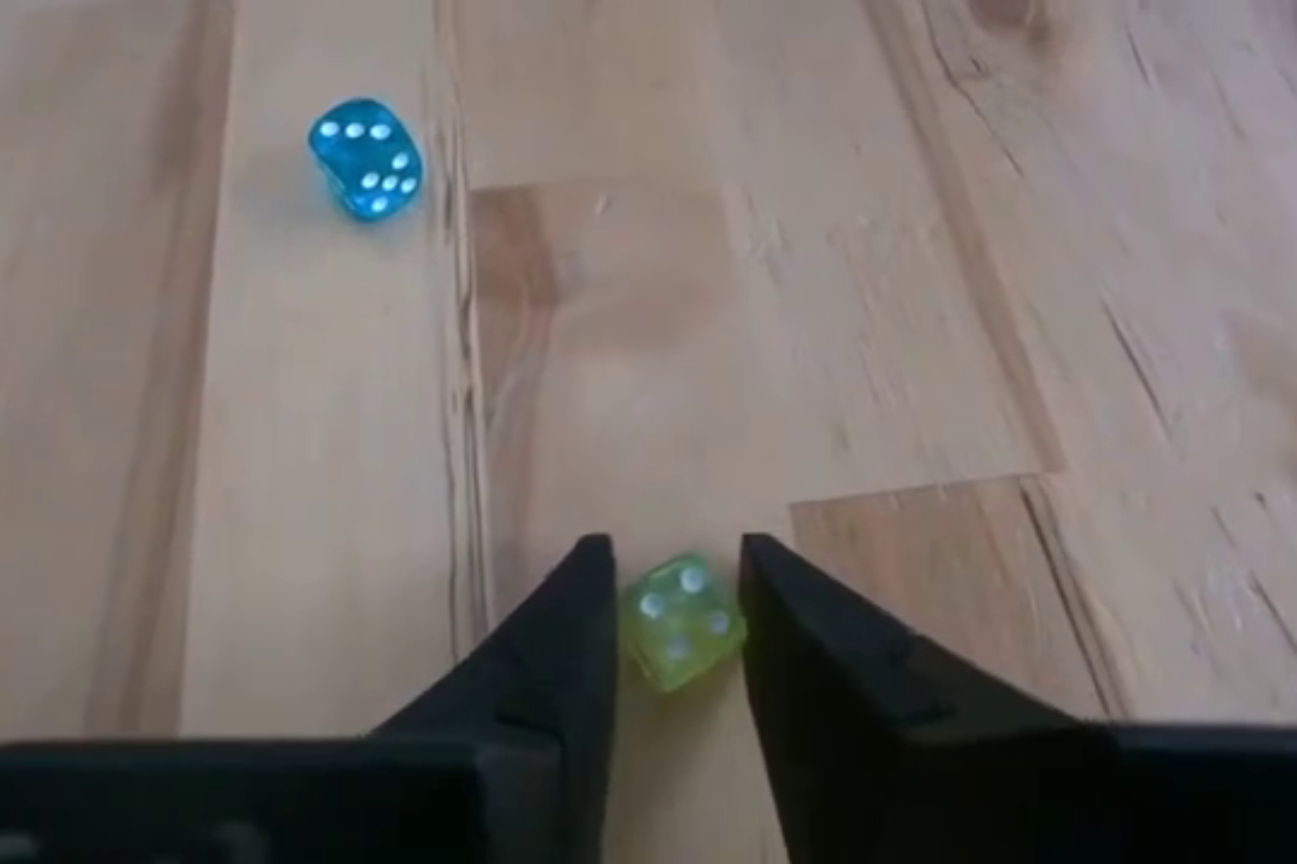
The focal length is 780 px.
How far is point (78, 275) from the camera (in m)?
0.102
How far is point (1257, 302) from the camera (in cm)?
10.4
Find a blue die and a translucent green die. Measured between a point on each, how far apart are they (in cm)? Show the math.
Blue die: at (364, 160), depth ≈ 10.4 cm
Translucent green die: at (679, 619), depth ≈ 8.7 cm
Offset in the image plane ≈ 7.1 cm
Depth offset = 10.4 - 8.7 = 1.7 cm
Straight-line distance = sqrt(offset in the image plane^2 + depth offset^2) = sqrt(7.1^2 + 1.7^2) = 7.3 cm
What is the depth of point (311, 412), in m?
0.096
